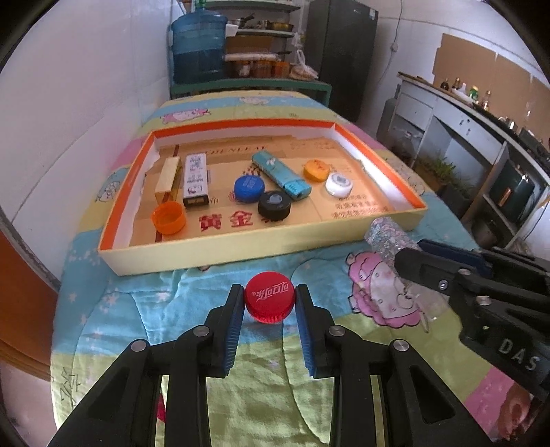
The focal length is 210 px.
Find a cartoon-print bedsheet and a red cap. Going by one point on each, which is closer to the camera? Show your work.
Cartoon-print bedsheet: at (268, 402), depth ≈ 9.7 cm
Red cap: at (270, 292), depth ≈ 11.8 cm
Depths: 9.7 < 11.8
Closer to the camera: cartoon-print bedsheet
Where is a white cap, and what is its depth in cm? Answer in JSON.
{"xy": [339, 185], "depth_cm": 21.5}
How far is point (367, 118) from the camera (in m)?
1.952
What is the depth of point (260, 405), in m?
0.095
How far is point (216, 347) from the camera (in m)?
0.072
